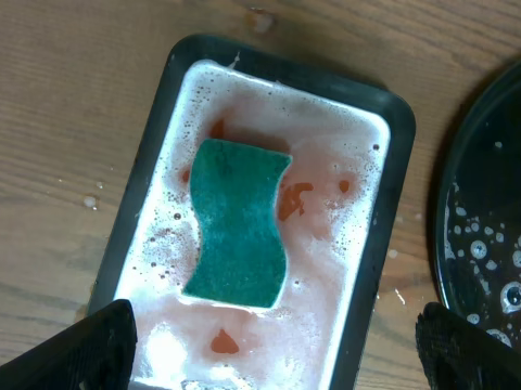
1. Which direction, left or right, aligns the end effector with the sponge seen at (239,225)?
My answer: left.
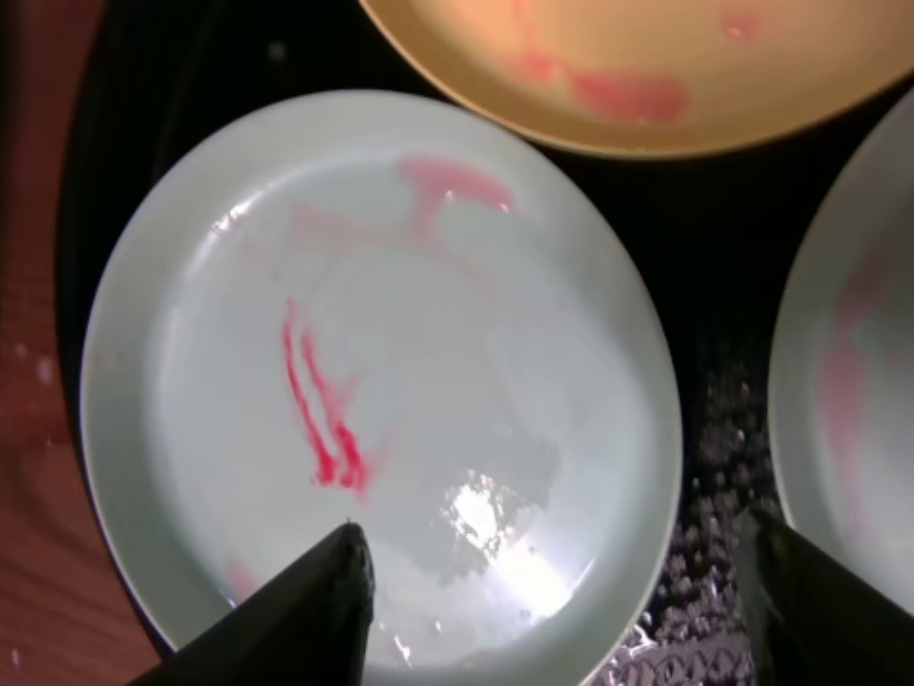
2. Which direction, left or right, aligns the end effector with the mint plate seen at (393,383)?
My answer: left.
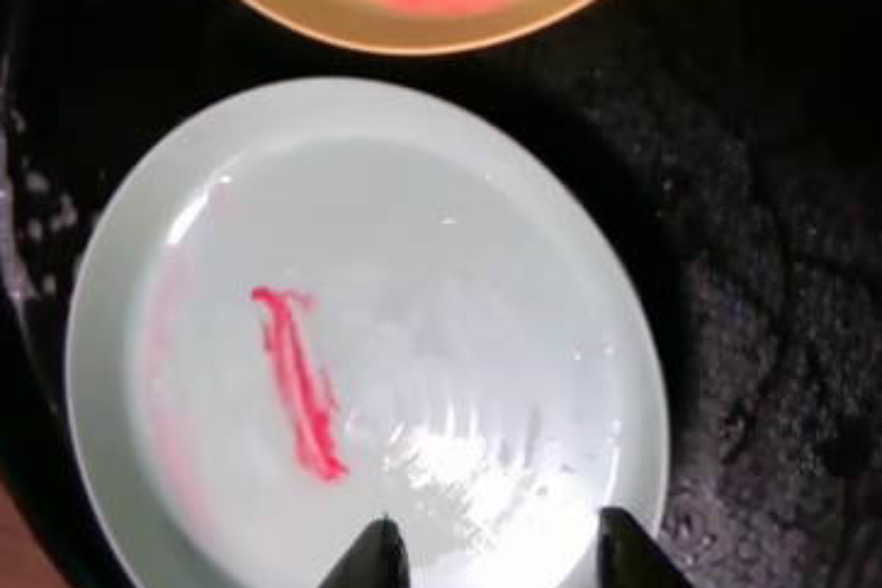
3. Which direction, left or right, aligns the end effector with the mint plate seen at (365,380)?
My answer: left.
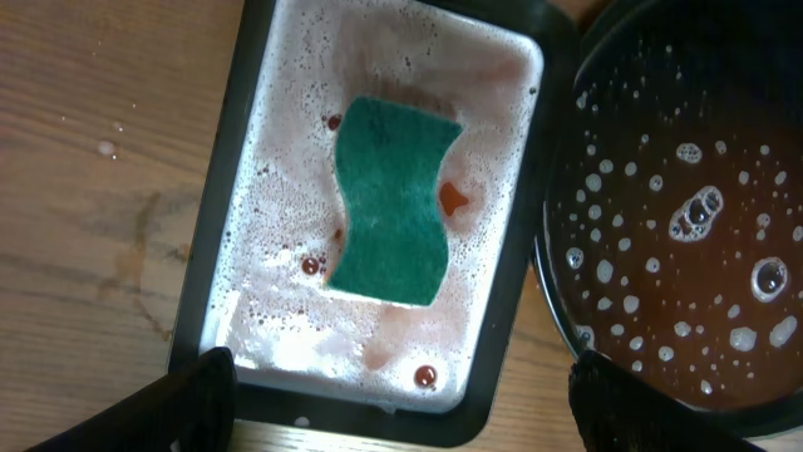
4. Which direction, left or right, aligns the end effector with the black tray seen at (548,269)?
My answer: right.
